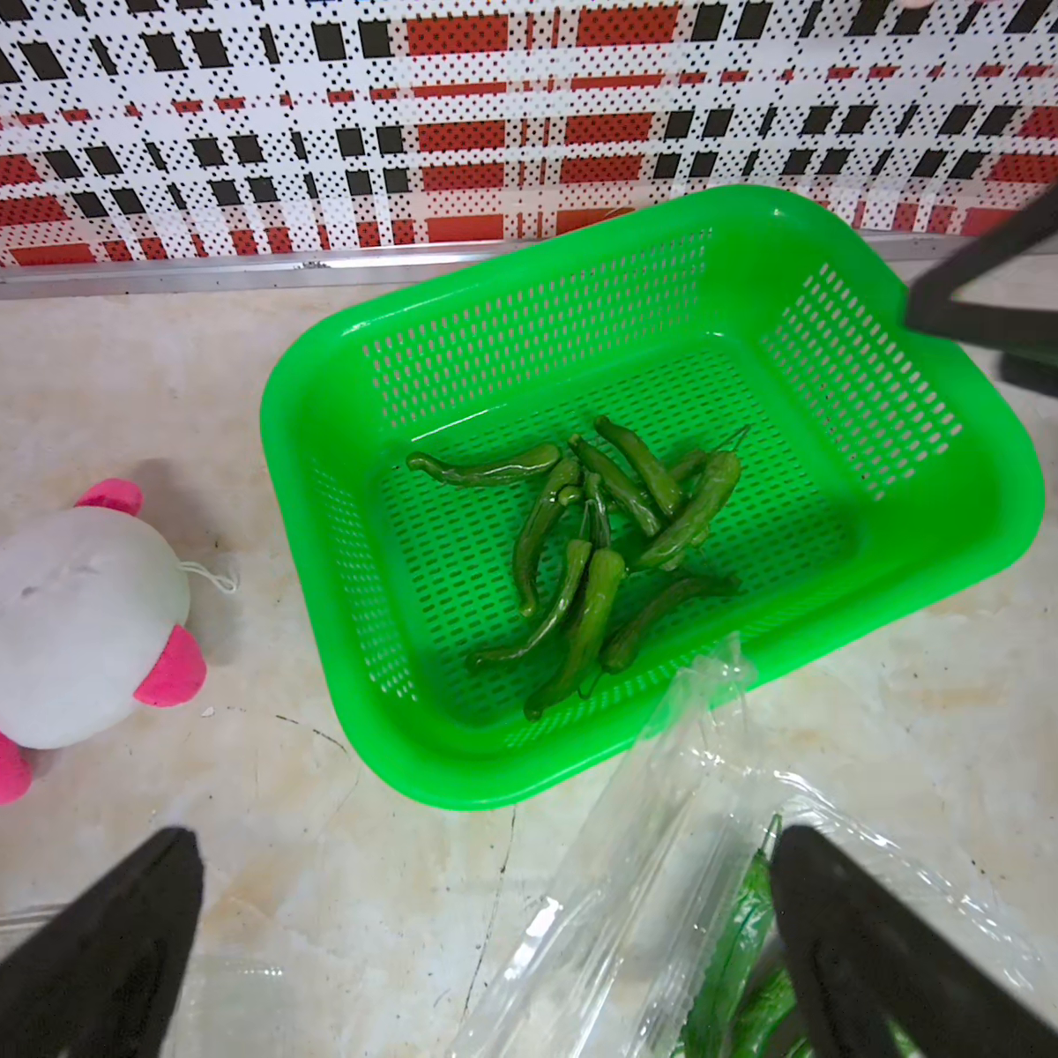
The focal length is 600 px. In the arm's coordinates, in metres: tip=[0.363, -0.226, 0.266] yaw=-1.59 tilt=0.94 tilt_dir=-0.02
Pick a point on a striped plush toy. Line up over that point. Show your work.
Striped plush toy: at (56, 644)
Going straight down, the gripper lands at: (478, 848)
Offset right in the image ~ -0.211 m
Offset up in the image ~ 0.084 m
Image right, in the arm's axes = (cos(yaw), sin(yaw)) = (cos(-1.59), sin(-1.59)) = (-0.019, -1.000)
Image up, in the arm's axes = (-sin(yaw), cos(yaw)) = (1.000, -0.019)
Move = offset right * image right + offset up * image up = -0.211 * (-0.019, -1.000) + 0.084 * (1.000, -0.019) = (0.088, 0.209) m
Goal = tip + move = (0.363, -0.226) + (0.088, 0.209) = (0.451, -0.017) m
Distance to move = sqrt(0.088**2 + 0.209**2) = 0.227 m
Lined up before the move (within 0.02 m)? 0.227 >= 0.02, so no
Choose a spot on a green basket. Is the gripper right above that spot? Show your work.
Green basket: at (710, 317)
Going straight down, the gripper lands at: (478, 848)
Offset right in the image ~ 0.174 m
Offset up in the image ~ 0.334 m
Image right, in the arm's axes = (cos(yaw), sin(yaw)) = (cos(-1.59), sin(-1.59)) = (-0.019, -1.000)
Image up, in the arm's axes = (-sin(yaw), cos(yaw)) = (1.000, -0.019)
Move = offset right * image right + offset up * image up = 0.174 * (-0.019, -1.000) + 0.334 * (1.000, -0.019) = (0.331, -0.180) m
Goal = tip + move = (0.363, -0.226) + (0.331, -0.180) = (0.694, -0.406) m
Distance to move = sqrt(0.331**2 + (-0.180)**2) = 0.377 m
Lined up (within 0.02 m)? 0.377 >= 0.02, so no
